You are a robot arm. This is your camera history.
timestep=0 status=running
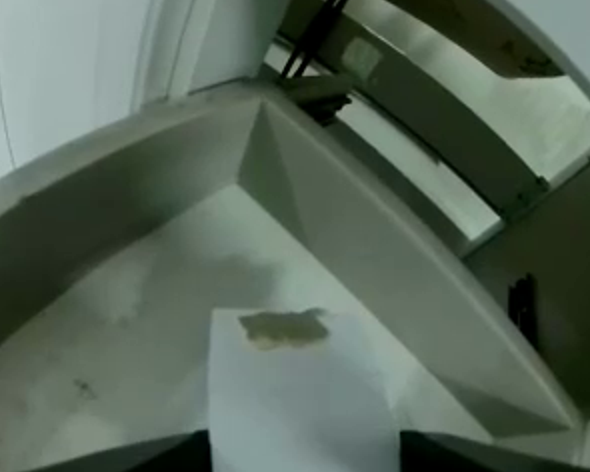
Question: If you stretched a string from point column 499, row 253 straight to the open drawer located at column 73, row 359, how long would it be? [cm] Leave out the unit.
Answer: 46.8

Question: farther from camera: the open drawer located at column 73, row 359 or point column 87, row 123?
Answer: point column 87, row 123

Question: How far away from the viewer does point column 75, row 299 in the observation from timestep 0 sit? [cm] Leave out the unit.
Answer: 10.9

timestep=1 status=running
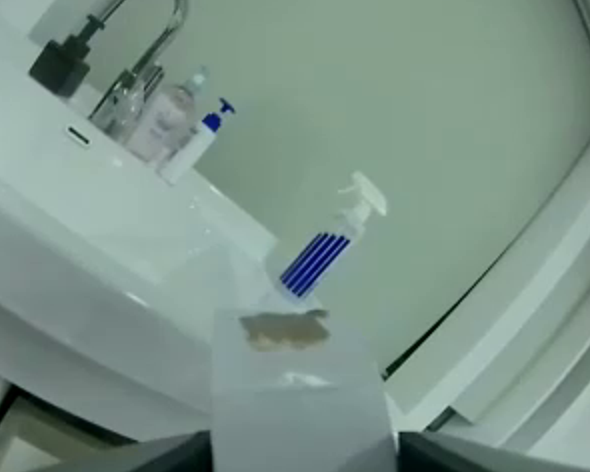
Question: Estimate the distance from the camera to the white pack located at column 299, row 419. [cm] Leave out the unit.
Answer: 7.9

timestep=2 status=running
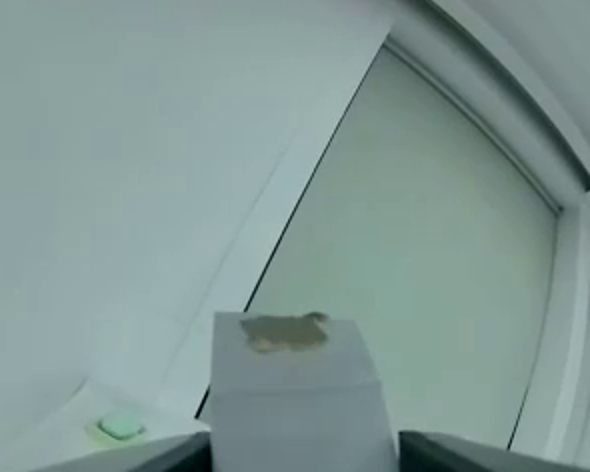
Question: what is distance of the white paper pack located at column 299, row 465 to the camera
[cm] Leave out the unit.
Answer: 7.1

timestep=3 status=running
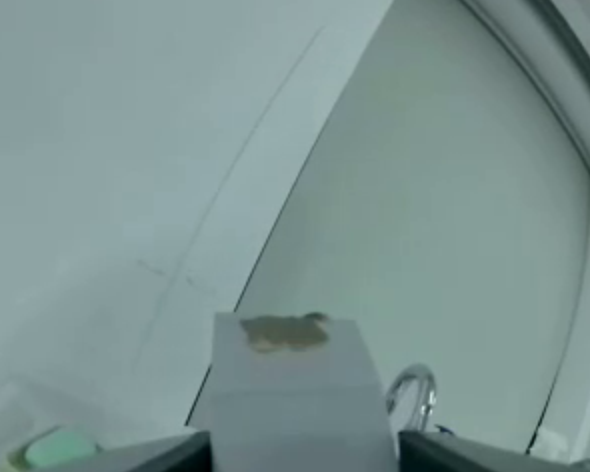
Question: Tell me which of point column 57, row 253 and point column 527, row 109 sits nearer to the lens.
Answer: point column 57, row 253

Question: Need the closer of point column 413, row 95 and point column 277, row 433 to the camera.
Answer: point column 277, row 433

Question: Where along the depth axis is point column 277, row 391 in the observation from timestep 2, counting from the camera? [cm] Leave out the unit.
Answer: 8.7

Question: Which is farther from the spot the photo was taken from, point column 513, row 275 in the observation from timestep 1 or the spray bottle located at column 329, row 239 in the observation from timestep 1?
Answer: point column 513, row 275 in the observation from timestep 1

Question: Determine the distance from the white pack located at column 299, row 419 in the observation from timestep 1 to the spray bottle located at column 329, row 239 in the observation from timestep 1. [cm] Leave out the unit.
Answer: 42.6

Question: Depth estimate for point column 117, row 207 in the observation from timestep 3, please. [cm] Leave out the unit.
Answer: 38.3

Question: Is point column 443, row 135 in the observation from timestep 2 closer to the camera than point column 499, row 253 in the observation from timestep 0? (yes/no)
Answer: No

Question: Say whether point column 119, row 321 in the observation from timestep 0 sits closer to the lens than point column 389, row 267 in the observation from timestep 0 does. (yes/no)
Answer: Yes

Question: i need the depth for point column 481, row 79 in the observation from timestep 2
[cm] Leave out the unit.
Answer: 131.0

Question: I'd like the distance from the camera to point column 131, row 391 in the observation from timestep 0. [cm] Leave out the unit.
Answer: 10.0

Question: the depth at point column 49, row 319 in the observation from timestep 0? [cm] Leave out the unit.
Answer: 10.1

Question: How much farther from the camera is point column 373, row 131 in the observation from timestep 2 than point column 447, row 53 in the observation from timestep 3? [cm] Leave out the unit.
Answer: 24.0

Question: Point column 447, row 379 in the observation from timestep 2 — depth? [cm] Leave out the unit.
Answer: 102.8

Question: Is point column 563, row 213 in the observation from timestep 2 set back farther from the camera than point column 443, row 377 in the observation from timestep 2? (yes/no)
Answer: Yes

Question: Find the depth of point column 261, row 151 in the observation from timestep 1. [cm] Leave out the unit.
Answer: 79.6

